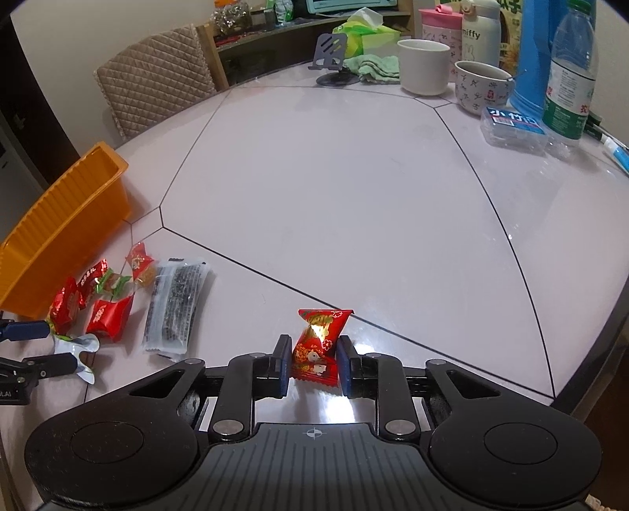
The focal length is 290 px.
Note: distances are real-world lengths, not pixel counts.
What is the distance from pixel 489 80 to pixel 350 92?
230 millimetres

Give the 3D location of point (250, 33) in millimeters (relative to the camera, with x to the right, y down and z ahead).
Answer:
(-225, -862, 791)

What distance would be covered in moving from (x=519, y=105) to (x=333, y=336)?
1.567ft

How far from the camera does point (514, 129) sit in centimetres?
26.6

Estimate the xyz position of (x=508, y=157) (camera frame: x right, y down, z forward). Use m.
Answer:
(0.237, -0.138, 0.280)

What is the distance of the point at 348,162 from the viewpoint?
0.309 m

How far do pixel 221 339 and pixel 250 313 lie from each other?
0.100ft

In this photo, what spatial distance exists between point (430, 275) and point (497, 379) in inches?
3.73

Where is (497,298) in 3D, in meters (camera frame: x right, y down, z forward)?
(0.142, 0.020, 0.194)

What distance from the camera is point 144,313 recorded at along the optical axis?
0.793ft

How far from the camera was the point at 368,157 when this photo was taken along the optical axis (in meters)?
0.310

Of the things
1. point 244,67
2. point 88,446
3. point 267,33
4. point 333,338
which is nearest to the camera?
point 88,446

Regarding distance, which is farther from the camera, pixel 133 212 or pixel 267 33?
pixel 267 33

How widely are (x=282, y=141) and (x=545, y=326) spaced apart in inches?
14.08

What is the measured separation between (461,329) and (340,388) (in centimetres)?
9.4

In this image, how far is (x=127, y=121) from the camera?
34.87 inches

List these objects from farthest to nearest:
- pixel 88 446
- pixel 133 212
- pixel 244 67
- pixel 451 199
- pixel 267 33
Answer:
1. pixel 244 67
2. pixel 267 33
3. pixel 133 212
4. pixel 451 199
5. pixel 88 446

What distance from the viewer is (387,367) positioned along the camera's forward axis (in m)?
0.087

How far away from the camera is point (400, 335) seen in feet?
0.636

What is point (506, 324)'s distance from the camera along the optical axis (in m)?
0.181

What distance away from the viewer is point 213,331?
22.0 cm

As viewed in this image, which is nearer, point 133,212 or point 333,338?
point 333,338
